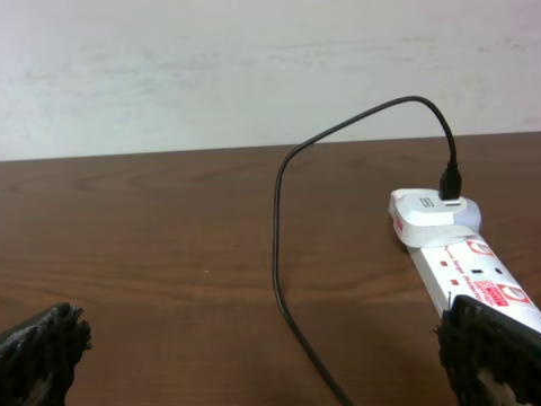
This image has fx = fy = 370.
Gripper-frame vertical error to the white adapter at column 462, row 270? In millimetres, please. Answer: You'd move 105 millimetres down.
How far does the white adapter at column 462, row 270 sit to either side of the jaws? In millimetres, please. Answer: From here, 170 millimetres to the right.
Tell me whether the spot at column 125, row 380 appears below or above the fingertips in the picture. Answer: The spot at column 125, row 380 appears below the fingertips in the picture.
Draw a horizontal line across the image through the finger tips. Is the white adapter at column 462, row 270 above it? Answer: Yes.
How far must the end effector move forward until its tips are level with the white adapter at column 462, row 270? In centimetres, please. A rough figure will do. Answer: Still 18 centimetres.
